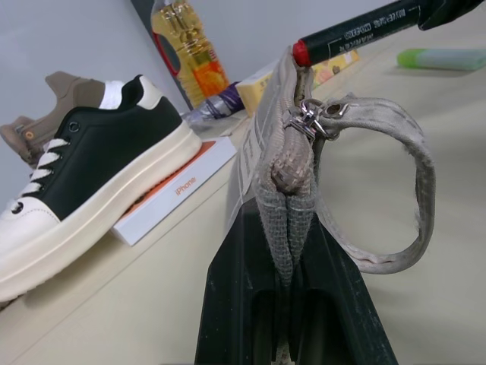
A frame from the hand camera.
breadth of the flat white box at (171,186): 30 millimeters.
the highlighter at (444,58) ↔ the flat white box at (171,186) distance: 335 millimeters.
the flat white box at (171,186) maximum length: 177 millimeters.
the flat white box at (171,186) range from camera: 335 millimeters.
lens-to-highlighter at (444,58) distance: 326 millimeters.
